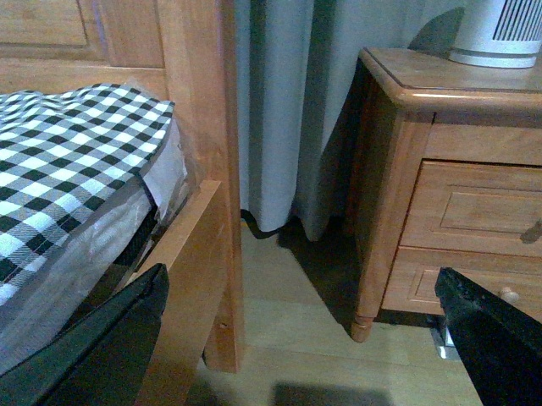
- pixel 72,220 z-depth: 0.204 m
- camera depth of pixel 88,327: 0.072 m
- distance from camera to pixel 317,229: 0.912 m
- pixel 124,303 depth: 0.080 m
- distance from pixel 317,229 to pixel 72,220: 0.751 m
- camera range to pixel 154,146: 0.283 m
